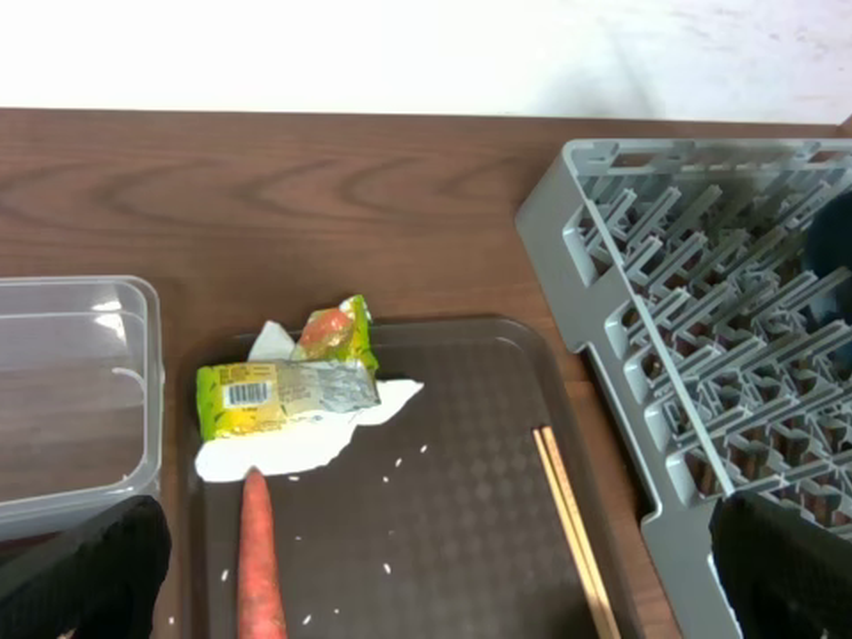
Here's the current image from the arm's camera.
Operator: Say whether the arm needs to shift left or right to align with the carrot.
Options: right | left
Robot: left
Operator: Looking at the wrist camera feed, what's the up/down separation between the carrot and the gripper's pointing line?
Options: 22.4 cm down | 22.4 cm up
Robot: 22.4 cm down
Operator: How deep is the carrot relative to the fingertips, in the gripper's pointing direction?
Options: 4.5 cm | 2.3 cm | 8.7 cm | 16.9 cm
Robot: 16.9 cm
